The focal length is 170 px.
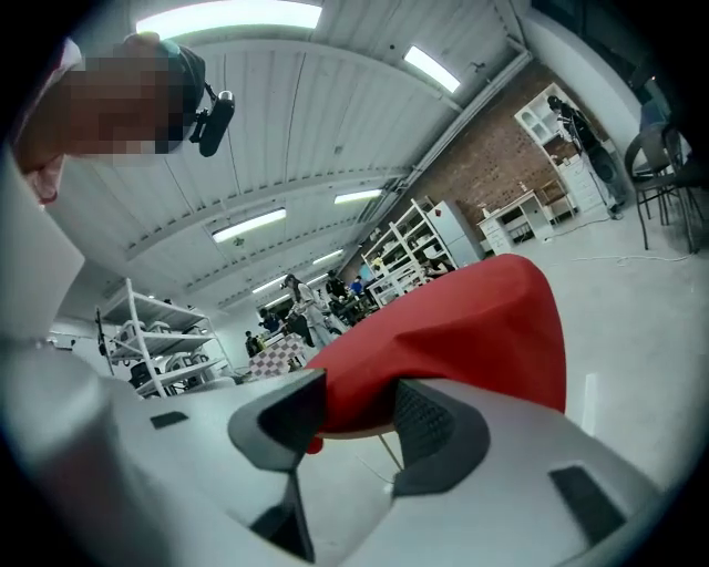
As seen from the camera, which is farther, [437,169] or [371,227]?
[371,227]

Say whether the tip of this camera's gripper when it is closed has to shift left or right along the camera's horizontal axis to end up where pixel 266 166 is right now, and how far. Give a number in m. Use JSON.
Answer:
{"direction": "left", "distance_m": 1.265}

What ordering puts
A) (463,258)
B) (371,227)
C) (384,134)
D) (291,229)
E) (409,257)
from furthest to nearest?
(371,227) > (409,257) > (291,229) > (463,258) > (384,134)

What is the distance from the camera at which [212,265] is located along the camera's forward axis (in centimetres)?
294.6

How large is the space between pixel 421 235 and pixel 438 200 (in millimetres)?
949

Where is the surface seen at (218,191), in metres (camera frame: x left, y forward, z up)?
(1.885, 1.693, 1.301)

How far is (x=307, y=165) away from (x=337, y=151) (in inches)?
21.41

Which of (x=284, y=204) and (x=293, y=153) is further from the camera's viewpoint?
(x=284, y=204)

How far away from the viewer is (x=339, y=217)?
447.8 centimetres

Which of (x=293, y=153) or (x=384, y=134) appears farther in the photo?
(x=384, y=134)

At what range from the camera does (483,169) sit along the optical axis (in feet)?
8.08

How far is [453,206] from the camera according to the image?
3.10m

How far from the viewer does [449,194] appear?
328.6cm

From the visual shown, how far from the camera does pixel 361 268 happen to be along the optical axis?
564.3 cm

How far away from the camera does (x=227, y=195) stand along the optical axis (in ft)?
6.12

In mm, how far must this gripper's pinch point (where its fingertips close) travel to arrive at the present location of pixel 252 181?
2839

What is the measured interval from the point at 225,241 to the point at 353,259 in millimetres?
3833

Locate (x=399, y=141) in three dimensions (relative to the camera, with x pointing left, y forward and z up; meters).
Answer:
(-0.815, 2.620, 2.864)

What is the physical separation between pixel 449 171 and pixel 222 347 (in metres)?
5.95

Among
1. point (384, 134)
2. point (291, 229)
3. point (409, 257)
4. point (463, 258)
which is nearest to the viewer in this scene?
point (384, 134)

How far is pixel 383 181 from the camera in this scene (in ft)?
12.22

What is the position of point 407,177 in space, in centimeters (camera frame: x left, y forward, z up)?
(-124.0, 368.2, 275.0)

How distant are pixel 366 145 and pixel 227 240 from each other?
122.18 inches

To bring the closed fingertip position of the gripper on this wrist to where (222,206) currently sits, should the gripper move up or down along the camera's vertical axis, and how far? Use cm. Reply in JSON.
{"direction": "up", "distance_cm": 120.4}

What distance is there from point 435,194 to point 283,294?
541.4 cm

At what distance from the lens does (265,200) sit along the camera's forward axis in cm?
220.7

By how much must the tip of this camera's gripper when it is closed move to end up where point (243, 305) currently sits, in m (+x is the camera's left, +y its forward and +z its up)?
(3.715, 4.686, -0.543)
